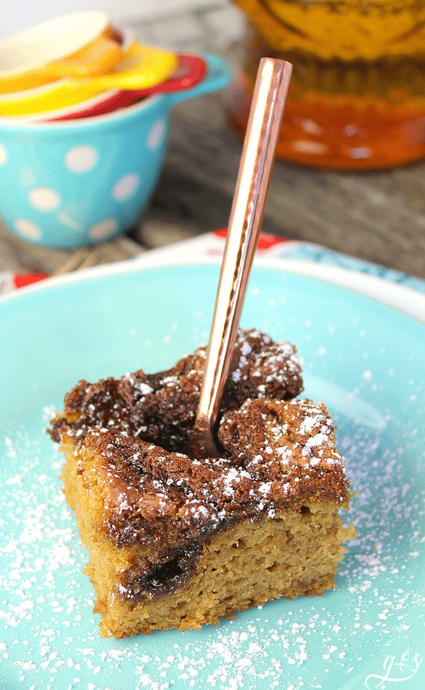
Depth-wise, the copper fork @ [241, 242] or the measuring cup handle @ [207, 81]: which comes first?
Answer:
copper fork
Say whether the slice of coffee cake @ [203, 503] is located less than 10 cm from the camera that shot this. (yes/no)
Answer:
no
Tell me how far into the scene the spot at pixel [224, 327] sits, measured from the camera. In centimeters, please. Digits only.
Answer:
29.0
Could you estimate how far the spot at pixel [5, 179] is from the camera? In centimeters, please. Digits only.
Answer:
41.7
Which of the spot at pixel [364, 358] and the spot at pixel [354, 91] is the camera farther from?
Answer:
spot at pixel [354, 91]
